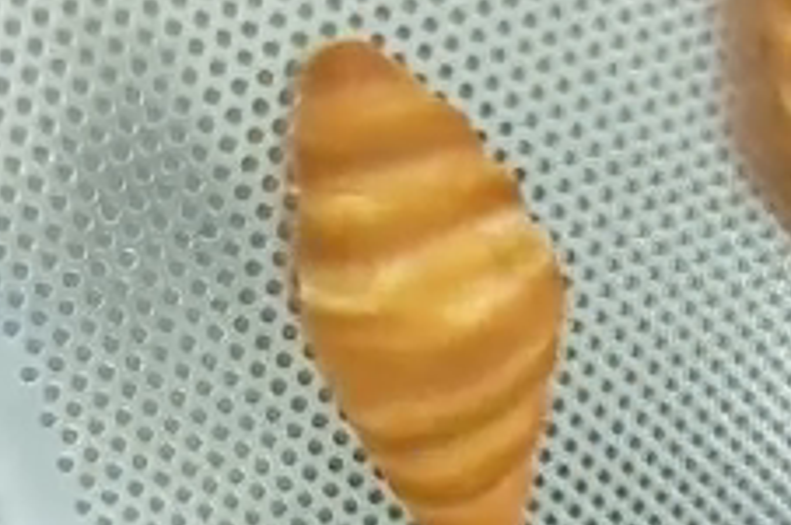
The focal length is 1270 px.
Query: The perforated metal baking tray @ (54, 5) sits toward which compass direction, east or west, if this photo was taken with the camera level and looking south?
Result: east
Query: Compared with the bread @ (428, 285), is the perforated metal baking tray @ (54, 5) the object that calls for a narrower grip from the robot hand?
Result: no
